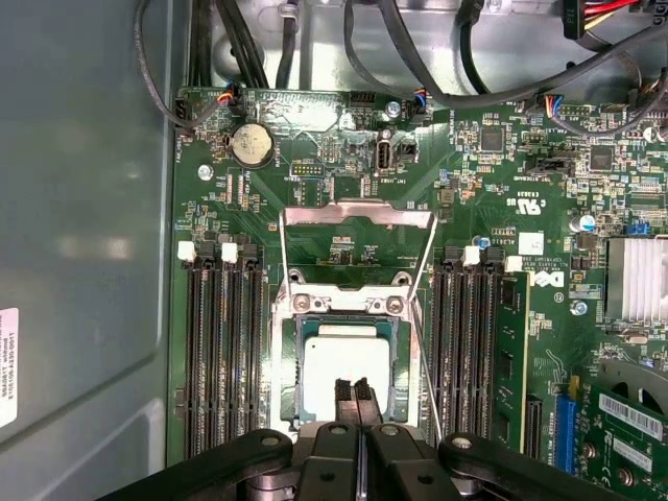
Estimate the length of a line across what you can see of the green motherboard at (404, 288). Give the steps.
Physical span: about 24.5 cm
Edges: (173, 273), (653, 305)
Apparent span = sqrt((653 - 173)^2 + (305 - 273)^2) = 481 px
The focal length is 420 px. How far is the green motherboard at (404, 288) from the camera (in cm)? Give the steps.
Distance = focal length * physical span / apparent span = 420 * 24.5 / 481 = 21.4 cm
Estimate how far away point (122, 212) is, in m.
0.165
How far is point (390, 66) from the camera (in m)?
0.228
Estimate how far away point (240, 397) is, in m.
0.213
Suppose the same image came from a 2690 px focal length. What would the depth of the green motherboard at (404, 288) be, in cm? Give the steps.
Distance = focal length * physical span / apparent span = 2690 * 24.5 / 481 = 137.0 cm
